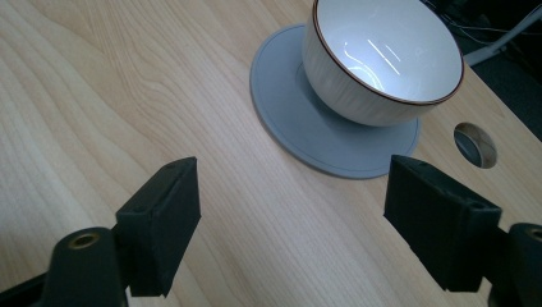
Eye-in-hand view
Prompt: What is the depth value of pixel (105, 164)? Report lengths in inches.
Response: 6.8 inches.

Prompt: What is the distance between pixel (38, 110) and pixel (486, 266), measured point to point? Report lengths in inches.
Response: 9.3 inches.

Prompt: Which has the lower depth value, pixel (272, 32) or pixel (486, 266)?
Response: Pixel (486, 266).

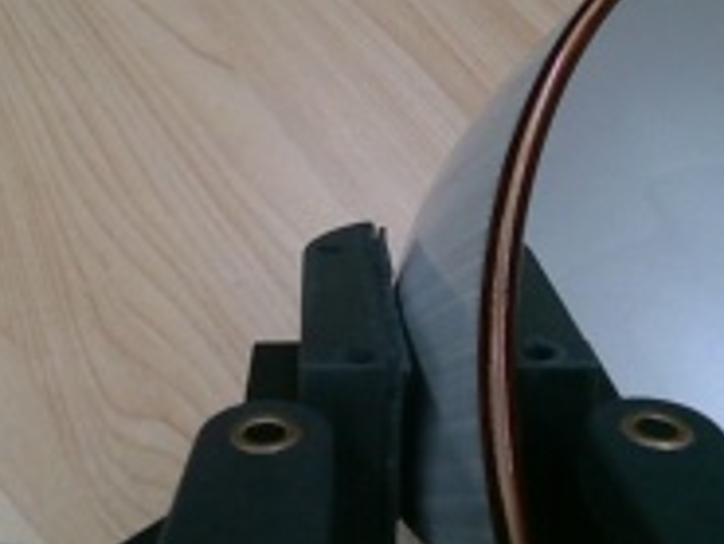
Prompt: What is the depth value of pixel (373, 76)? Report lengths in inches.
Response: 11.2 inches.

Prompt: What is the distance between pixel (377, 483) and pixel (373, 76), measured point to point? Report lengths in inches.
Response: 8.8 inches.

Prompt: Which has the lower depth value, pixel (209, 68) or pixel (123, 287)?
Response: Pixel (123, 287).

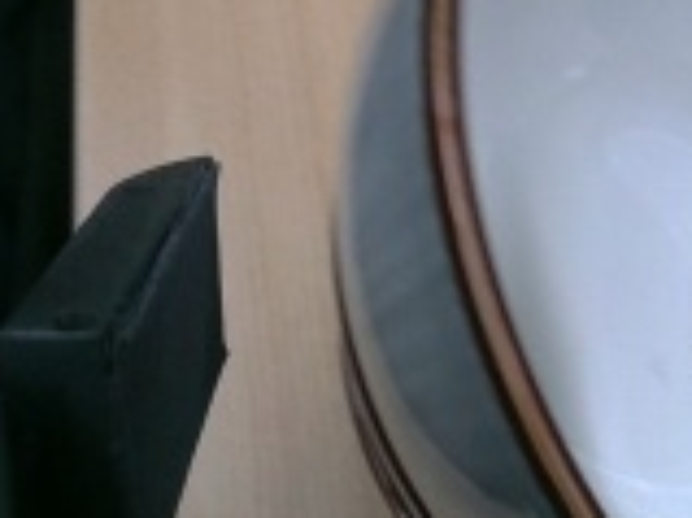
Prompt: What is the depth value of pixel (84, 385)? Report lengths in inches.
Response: 2.7 inches.

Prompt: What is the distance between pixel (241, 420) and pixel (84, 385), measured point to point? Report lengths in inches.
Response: 5.2 inches.

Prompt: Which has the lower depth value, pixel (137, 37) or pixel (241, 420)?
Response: Pixel (241, 420).

